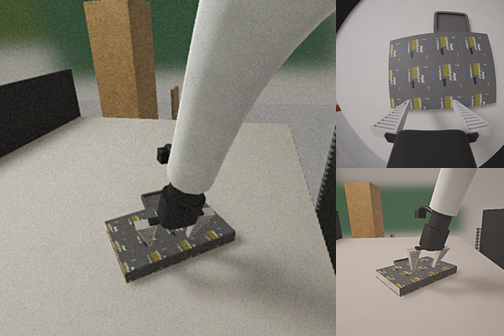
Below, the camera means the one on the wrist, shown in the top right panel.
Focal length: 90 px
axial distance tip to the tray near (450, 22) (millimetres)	105
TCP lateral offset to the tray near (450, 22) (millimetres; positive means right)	50
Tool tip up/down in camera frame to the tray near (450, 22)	up
